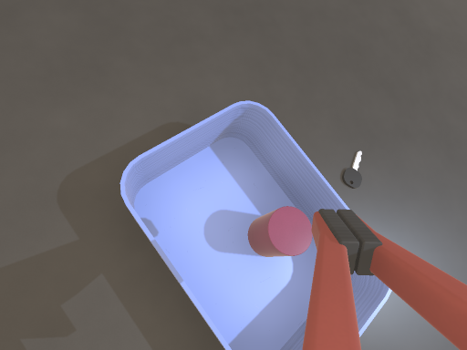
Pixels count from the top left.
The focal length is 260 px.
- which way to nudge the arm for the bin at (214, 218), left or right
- Left.
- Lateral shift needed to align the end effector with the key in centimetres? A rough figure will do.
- Right: 7 cm.
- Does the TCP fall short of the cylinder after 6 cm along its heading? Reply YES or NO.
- NO.
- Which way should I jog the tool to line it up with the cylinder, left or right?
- Left.
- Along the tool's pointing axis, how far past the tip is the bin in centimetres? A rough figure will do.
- 8 cm.
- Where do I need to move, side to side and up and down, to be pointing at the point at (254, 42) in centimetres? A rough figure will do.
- Left: 3 cm / up: 11 cm.
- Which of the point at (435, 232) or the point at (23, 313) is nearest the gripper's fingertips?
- The point at (23, 313).
